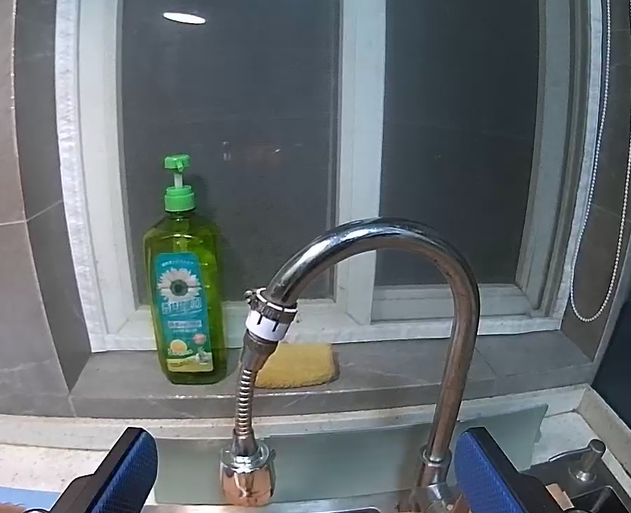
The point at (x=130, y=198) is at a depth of 54 centimetres.
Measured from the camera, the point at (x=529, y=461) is 49 centimetres away.
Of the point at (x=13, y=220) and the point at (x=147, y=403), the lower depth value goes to the point at (x=13, y=220).
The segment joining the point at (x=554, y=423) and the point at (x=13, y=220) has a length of 81 centimetres.
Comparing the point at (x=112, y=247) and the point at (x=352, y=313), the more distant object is the point at (x=352, y=313).
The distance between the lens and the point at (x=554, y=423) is 57 centimetres.
